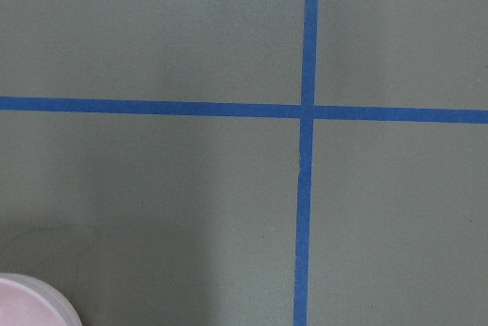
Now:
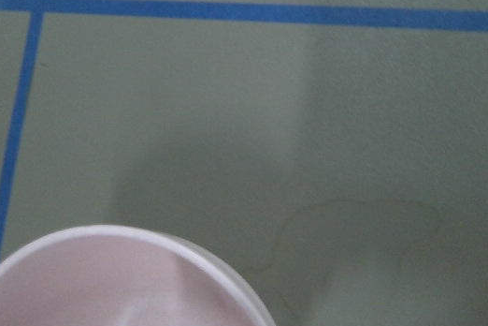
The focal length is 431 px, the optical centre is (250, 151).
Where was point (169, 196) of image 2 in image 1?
out of view
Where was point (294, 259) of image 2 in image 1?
[7, 266]
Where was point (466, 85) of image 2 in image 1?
[103, 140]
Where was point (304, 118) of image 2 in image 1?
[0, 170]
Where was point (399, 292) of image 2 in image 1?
[75, 276]
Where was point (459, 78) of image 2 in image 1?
[98, 135]
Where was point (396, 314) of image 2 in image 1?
[75, 290]
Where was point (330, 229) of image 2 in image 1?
[28, 243]
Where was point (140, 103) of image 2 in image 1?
out of view
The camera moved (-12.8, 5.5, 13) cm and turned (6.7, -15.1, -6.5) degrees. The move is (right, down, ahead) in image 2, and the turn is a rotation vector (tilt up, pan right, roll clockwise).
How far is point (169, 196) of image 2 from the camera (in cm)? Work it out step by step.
In image 1: out of view, so can't triangulate
Depth by eye ≈ 24.2 cm
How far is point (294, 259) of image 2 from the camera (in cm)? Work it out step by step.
In image 1: (7, 266)
Lens distortion: small
With the camera's turn undone = (7, 266) rotated by (-6.7, 15.1, 6.5) degrees = (122, 286)
Disparity in x = 122 - 294 = -172 px
Pixels from centre = 122 - 250 = -128 px
Depth = (focal length * move right - pixels from centre * move ahead) / disparity = (431 * (-12.8) - (-128) * 13) / (-172) = (-5516.8 - (-1664)) / (-172) = -3852.8 / (-172) = 22.4 cm
